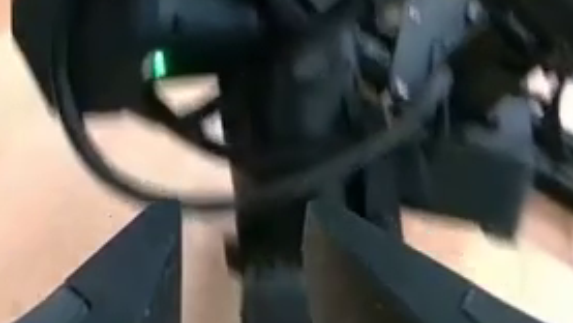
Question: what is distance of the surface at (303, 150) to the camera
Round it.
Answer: Roughly 25 cm from the viewpoint.

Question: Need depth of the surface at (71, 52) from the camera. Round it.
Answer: Approximately 20 cm.

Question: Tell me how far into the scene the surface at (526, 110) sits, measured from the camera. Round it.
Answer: About 58 cm from the camera.

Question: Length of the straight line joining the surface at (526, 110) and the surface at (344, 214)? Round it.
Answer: The distance is about 51 cm.

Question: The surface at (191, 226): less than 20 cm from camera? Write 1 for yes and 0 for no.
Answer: 0

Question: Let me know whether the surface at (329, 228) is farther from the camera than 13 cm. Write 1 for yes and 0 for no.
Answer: 0

